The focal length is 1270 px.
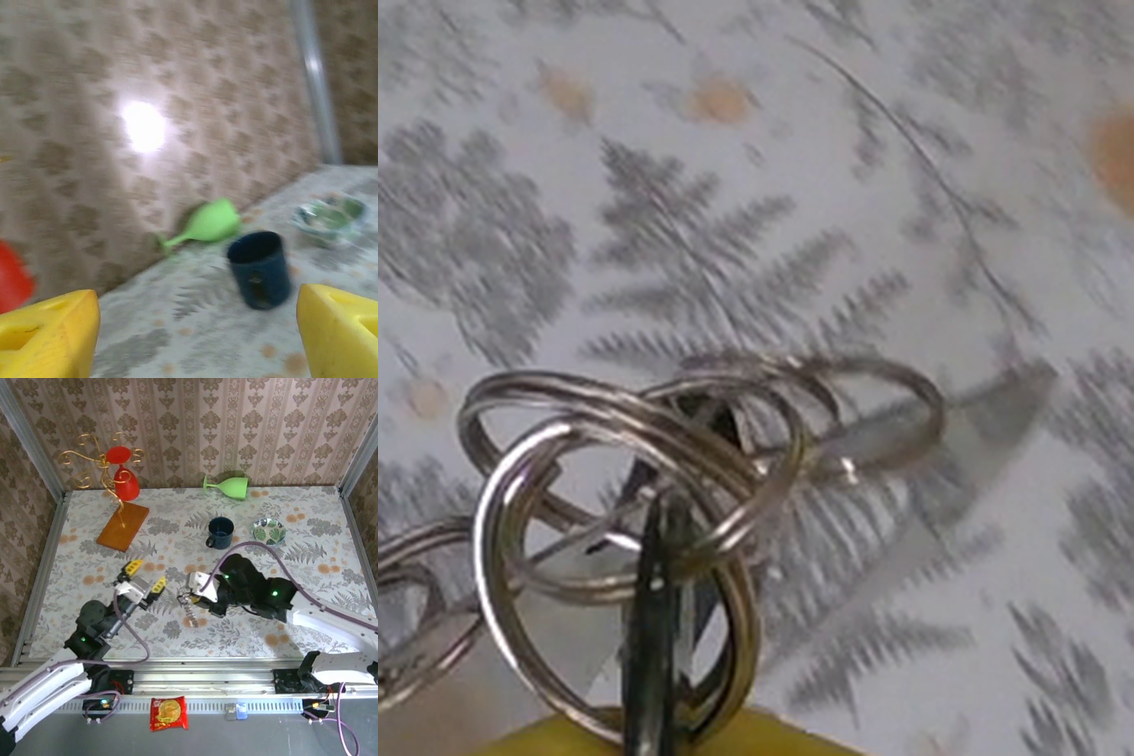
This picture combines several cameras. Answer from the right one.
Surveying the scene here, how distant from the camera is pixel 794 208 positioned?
351 mm

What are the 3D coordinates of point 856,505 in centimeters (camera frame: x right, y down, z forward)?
(2.4, 3.1, 32.1)

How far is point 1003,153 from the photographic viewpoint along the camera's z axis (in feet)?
1.23

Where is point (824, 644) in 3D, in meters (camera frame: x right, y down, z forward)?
(0.015, 0.062, 0.306)

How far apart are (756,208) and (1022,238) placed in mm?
77

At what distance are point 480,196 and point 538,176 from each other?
0.02 metres

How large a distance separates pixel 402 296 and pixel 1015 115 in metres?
0.19

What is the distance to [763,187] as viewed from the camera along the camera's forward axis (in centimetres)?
35.2

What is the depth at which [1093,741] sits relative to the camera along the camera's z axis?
0.31m

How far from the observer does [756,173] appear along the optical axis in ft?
1.16

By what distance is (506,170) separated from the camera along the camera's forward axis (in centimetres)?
33.5

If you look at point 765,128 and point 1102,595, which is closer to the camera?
point 1102,595

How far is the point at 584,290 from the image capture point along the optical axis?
1.073ft

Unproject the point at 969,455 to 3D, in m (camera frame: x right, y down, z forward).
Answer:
(0.054, 0.019, 0.333)

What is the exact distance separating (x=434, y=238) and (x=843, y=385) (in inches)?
4.42

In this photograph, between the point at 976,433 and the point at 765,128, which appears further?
the point at 765,128

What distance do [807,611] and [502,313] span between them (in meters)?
0.10

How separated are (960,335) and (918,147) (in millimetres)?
60

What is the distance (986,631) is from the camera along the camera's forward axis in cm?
31.6

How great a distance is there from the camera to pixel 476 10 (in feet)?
1.16
